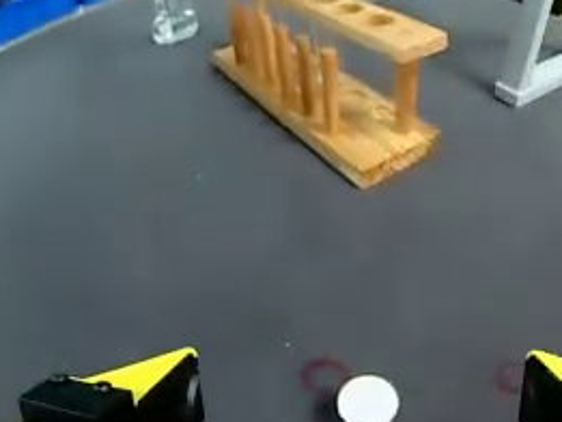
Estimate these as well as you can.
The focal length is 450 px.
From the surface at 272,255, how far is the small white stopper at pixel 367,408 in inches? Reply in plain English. It's about 4.5 inches.
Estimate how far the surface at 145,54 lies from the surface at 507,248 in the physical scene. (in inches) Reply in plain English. approx 17.4 inches
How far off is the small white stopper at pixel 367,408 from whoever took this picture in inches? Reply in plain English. It's 6.0 inches away.
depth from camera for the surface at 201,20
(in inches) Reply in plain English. Roughly 21.9 inches.
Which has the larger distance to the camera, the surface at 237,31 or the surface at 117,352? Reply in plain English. Probably the surface at 237,31.
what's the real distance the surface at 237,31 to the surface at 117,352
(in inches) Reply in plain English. The distance is about 10.9 inches.
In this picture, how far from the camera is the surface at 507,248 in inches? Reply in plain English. It's roughly 8.8 inches from the lens.
